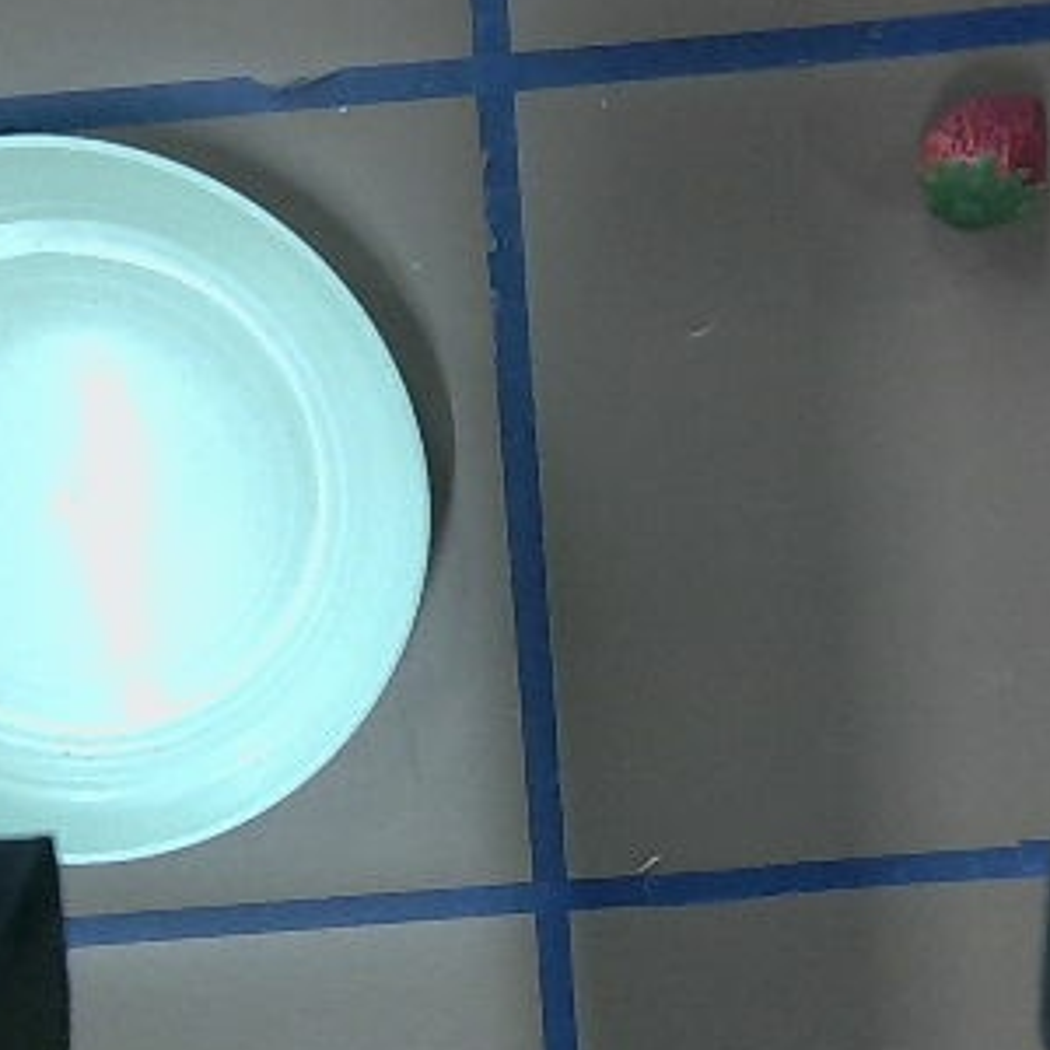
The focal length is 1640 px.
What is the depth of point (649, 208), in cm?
43.6
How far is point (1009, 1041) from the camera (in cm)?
49.2
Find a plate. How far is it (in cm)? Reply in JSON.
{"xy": [61, 474], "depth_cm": 44.8}
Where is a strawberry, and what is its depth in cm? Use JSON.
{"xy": [985, 159], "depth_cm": 40.7}
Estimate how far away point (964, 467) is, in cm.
45.2
